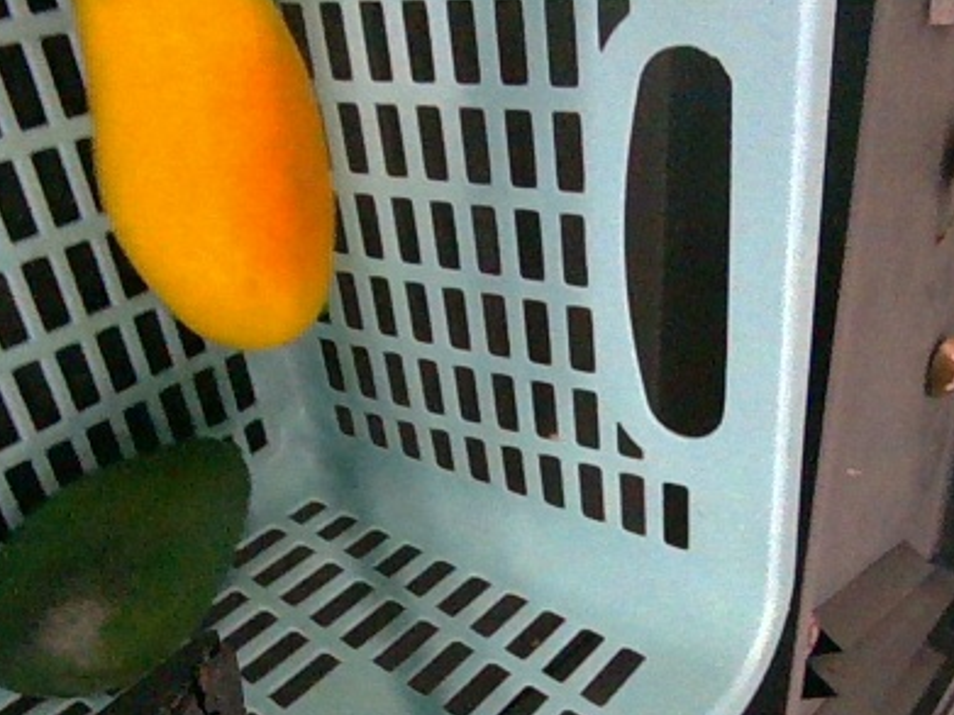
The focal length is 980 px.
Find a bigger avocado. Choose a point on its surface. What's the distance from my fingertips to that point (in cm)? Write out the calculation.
Where the fingertips would meet: at (614, 680), depth ≈ 10.2 cm
Bigger avocado: at (103, 582), depth ≈ 27.0 cm
Ahead = object depth - fingertip depth = 27.0 - 10.2 = 16.8 cm
Right of the fingertips ≈ -12.7 cm
Down from the fingertips ≈ 0.8 cm
Total distance = √(ahead² + right² + down²) = √(16.8² + (-12.7)² + 0.8²) = 21.1 cm
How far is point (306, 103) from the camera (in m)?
0.270
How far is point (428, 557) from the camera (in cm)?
34.8
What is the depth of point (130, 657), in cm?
27.5
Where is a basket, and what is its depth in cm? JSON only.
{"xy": [498, 608], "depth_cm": 32.9}
